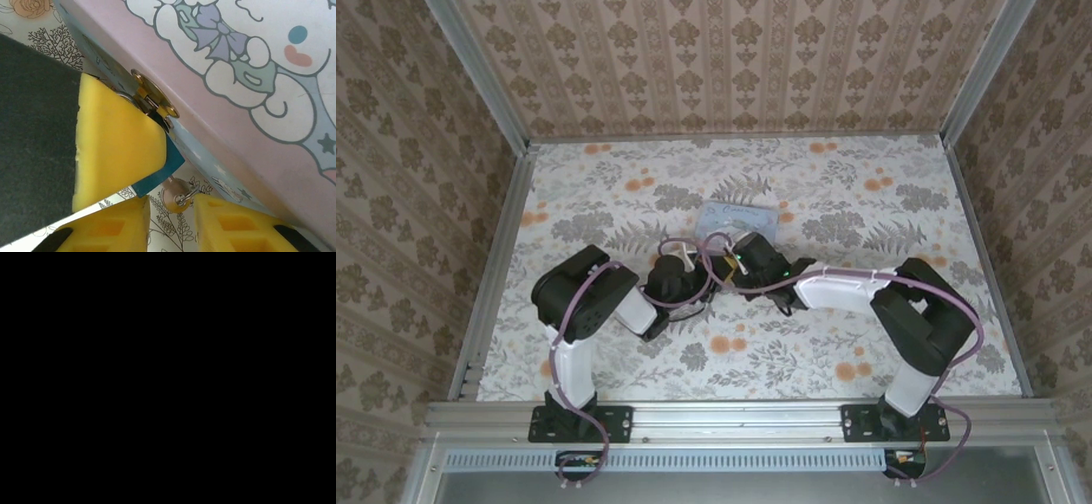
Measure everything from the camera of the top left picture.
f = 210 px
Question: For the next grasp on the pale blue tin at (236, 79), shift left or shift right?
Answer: Right

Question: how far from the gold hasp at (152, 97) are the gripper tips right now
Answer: 5.0 centimetres

